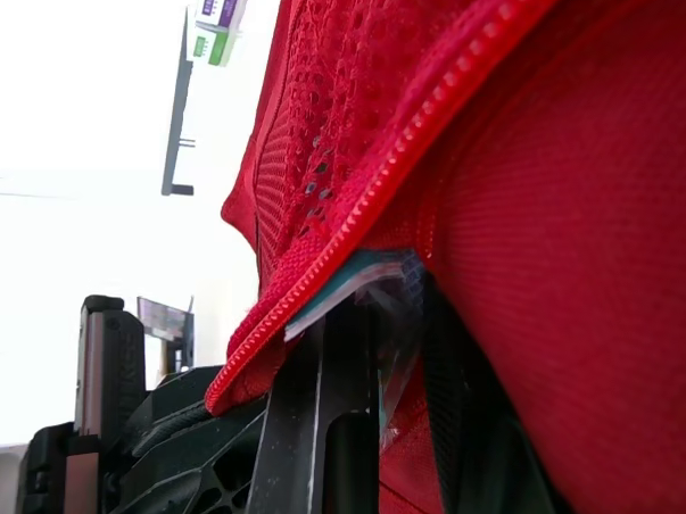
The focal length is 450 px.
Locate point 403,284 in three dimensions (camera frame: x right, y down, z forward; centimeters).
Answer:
(1.0, 0.4, 7.1)

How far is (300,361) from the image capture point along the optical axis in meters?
0.067

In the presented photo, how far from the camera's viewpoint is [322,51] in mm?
108

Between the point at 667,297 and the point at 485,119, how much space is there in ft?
0.091

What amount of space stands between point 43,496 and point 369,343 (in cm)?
10.3

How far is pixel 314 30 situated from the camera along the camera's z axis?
114 millimetres

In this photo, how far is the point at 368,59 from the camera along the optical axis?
0.078 meters

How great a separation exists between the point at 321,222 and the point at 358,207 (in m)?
0.014

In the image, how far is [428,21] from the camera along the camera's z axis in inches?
2.50

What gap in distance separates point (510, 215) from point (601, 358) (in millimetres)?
19

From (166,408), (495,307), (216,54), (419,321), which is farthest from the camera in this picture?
(216,54)

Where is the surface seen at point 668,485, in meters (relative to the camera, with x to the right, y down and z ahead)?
(0.035, 0.024, 0.046)

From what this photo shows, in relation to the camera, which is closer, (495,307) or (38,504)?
(495,307)

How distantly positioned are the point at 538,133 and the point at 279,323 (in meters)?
0.041

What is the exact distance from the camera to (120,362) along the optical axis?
5.28 inches

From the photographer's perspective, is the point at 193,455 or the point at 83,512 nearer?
the point at 193,455

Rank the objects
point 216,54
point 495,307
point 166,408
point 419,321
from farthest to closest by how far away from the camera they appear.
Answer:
point 216,54 → point 166,408 → point 419,321 → point 495,307

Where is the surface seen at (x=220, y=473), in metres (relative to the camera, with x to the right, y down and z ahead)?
(-0.023, 0.040, 0.080)

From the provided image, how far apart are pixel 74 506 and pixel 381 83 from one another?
0.121 meters

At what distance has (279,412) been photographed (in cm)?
6.1

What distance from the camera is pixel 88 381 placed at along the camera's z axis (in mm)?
124

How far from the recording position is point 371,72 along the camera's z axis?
0.253 ft

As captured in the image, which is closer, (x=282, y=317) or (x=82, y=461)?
(x=282, y=317)
